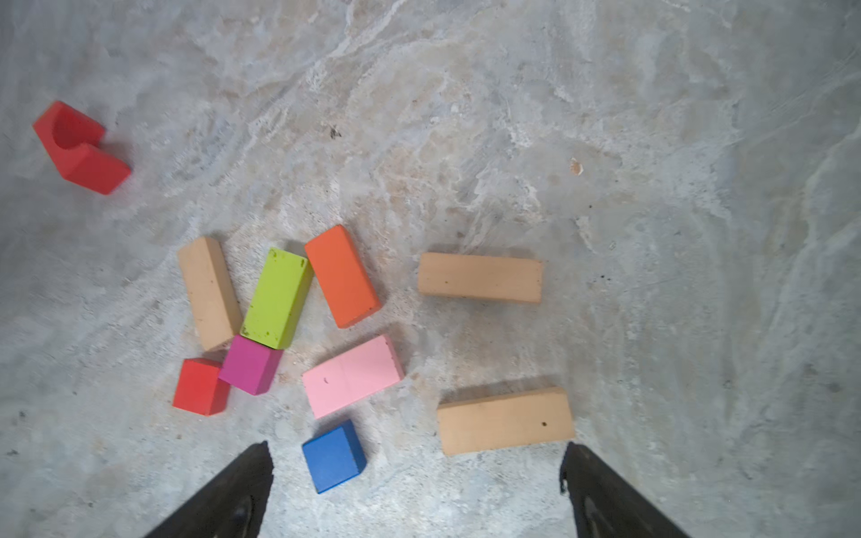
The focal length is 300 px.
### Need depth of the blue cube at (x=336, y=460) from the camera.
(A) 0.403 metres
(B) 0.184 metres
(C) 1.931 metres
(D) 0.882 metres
B

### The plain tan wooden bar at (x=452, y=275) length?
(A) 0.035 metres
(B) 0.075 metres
B

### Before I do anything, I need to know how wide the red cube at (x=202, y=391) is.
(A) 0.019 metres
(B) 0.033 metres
B

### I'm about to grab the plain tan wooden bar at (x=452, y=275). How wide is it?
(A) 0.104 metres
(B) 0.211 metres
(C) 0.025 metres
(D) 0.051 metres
C

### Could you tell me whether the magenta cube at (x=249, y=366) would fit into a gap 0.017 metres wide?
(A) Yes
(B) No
B

